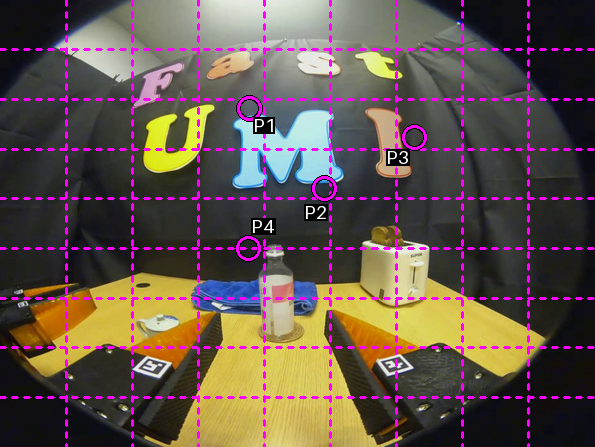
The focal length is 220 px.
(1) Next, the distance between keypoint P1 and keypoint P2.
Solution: Around 40.4 cm
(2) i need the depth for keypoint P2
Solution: Around 57.9 cm
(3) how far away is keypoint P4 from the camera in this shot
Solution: Around 60.4 cm
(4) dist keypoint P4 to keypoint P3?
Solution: Around 68.0 cm
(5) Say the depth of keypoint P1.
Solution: Around 59.7 cm
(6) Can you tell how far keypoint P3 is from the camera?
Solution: Around 56.5 cm
